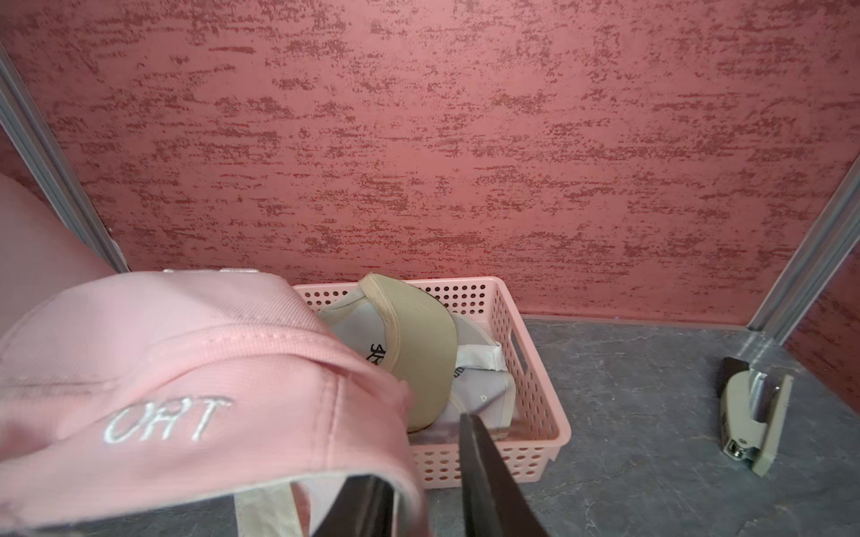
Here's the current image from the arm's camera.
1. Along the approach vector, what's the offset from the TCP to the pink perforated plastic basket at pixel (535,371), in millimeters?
About 190 millimeters.
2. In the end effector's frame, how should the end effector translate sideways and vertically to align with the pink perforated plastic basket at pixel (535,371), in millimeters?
Right: 123 millimeters, then down: 165 millimeters.
